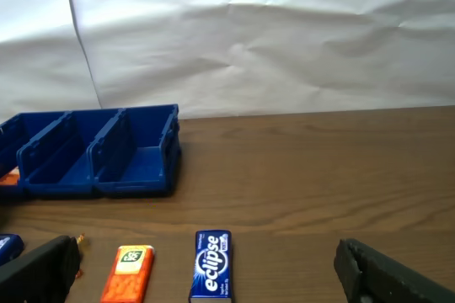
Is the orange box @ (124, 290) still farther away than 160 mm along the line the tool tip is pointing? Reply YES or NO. NO
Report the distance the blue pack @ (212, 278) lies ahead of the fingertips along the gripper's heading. It's 88 mm.
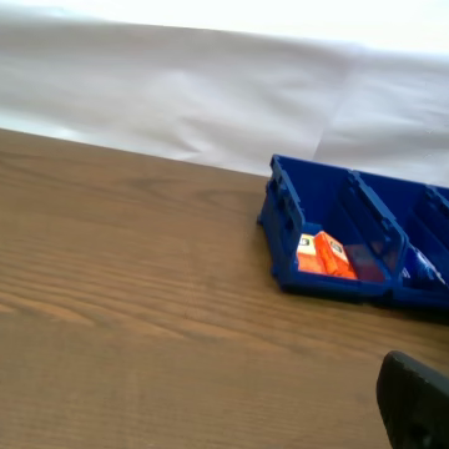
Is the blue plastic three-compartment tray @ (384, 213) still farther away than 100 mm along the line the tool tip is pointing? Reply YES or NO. YES
